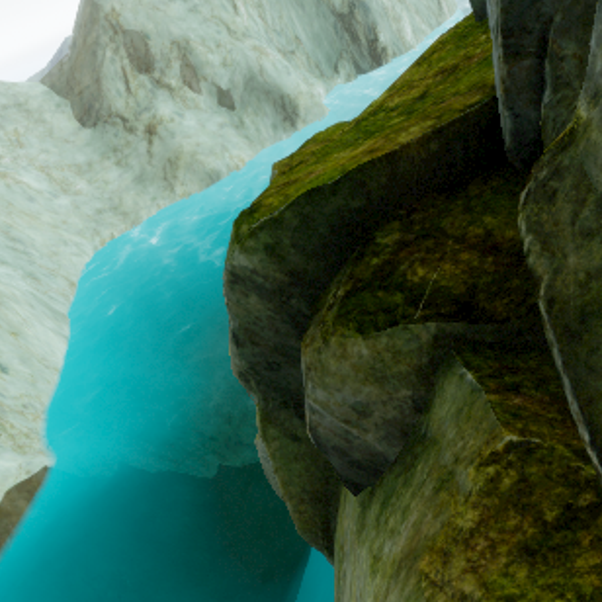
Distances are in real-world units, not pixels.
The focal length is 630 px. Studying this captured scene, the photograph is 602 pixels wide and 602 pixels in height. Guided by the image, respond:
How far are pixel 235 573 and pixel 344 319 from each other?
12.5 m

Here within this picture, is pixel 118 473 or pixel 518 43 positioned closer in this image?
pixel 518 43

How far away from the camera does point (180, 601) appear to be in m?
14.3

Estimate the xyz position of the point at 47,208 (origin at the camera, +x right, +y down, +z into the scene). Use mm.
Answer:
(-11700, -4229, 27979)

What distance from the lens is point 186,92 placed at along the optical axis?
3232cm

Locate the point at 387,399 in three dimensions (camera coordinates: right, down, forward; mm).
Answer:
(730, 868, 5483)

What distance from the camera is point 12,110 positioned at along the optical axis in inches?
1273

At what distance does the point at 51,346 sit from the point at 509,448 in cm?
1826

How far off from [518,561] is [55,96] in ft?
118

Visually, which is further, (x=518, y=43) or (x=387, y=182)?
(x=387, y=182)

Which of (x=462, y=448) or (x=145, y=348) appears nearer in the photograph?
(x=462, y=448)

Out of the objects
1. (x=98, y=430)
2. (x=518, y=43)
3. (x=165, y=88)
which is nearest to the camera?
(x=518, y=43)

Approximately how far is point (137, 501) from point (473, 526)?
46.9 ft

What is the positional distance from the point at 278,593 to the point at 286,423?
8.04 m

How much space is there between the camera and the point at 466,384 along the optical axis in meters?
4.59

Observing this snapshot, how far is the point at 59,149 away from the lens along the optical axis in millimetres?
31745

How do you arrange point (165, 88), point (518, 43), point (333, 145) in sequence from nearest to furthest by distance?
1. point (518, 43)
2. point (333, 145)
3. point (165, 88)

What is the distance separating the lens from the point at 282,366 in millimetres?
8228

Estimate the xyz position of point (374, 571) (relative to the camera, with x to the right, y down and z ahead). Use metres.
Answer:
(0.57, 2.19, 5.01)

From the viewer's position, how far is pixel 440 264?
5.69 m

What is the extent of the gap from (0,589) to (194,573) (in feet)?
15.8

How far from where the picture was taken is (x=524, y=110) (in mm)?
5635

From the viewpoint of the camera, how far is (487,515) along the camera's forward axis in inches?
145
